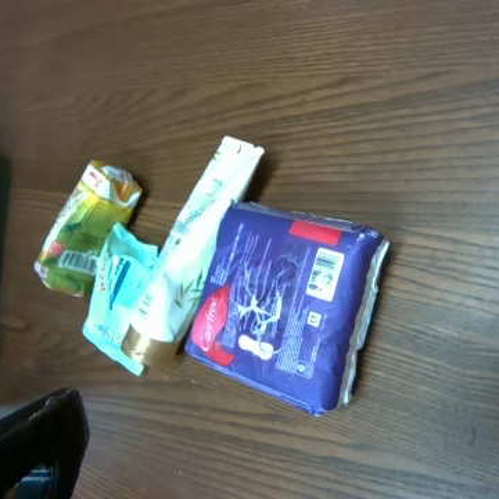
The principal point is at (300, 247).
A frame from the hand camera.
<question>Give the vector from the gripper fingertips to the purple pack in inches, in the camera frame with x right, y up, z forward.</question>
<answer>-0.4, -0.3, 8.4</answer>
